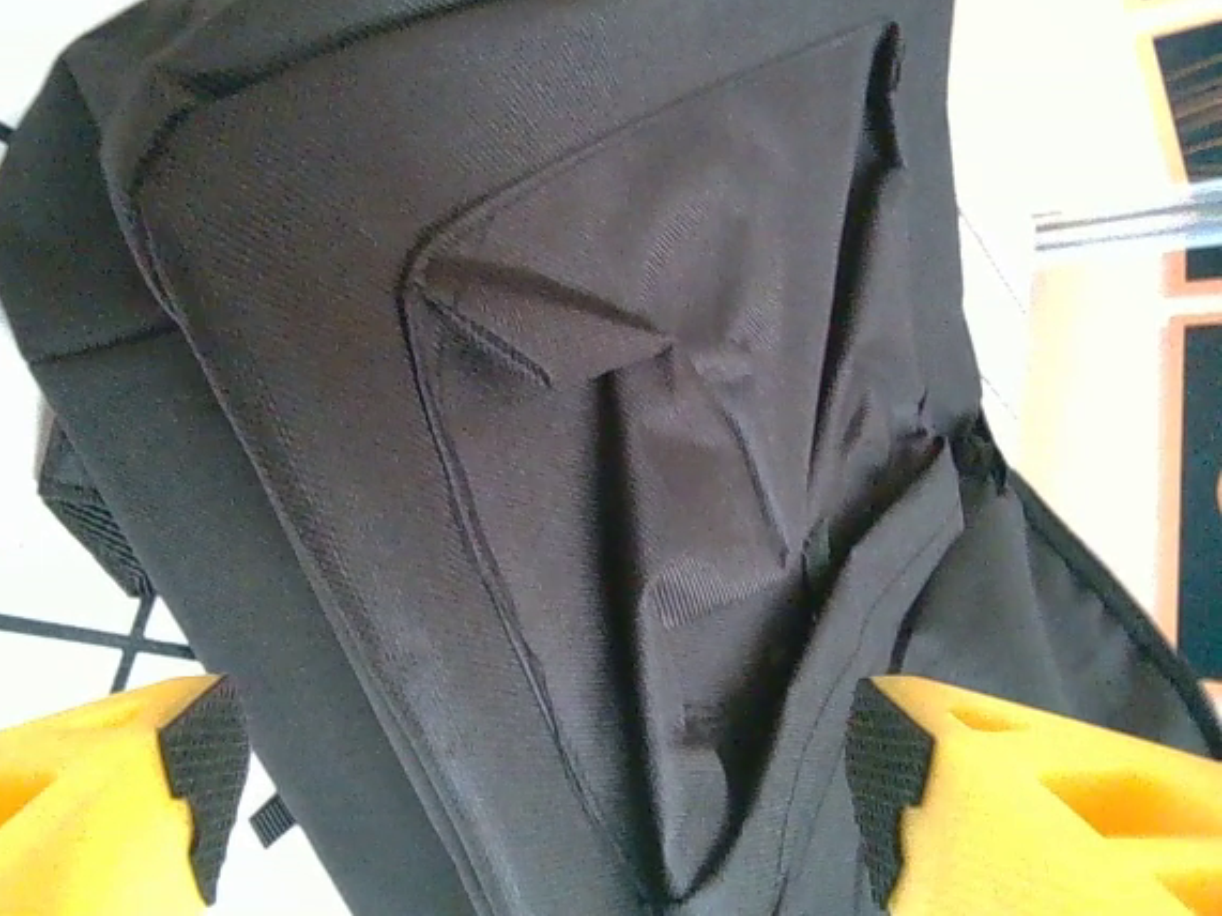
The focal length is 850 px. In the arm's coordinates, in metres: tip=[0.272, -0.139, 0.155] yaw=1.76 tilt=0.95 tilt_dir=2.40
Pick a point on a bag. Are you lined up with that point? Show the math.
Bag: pixel (478, 279)
Going straight down, the gripper lands at: (68, 578)
Error right in the image ≈ 0.028 m
Error up in the image ≈ 0.059 m
Image right, in the arm's axes = (cos(yaw), sin(yaw)) = (cos(1.76), sin(1.76)) = (-0.188, 0.982)
Image up, in the arm's axes = (-sin(yaw), cos(yaw)) = (-0.982, -0.188)
Move = error right * image right + error up * image up = 0.028 * (-0.188, 0.982) + 0.059 * (-0.982, -0.188) = (-0.063, 0.016) m
Target = tip + move = (0.272, -0.139) + (-0.063, 0.016) = (0.209, -0.123) m
Length of the move = sqrt((-0.063)^2 + 0.016^2) = 0.065 m
Lined up (within 0.02 m)? 0.065 >= 0.02, so no
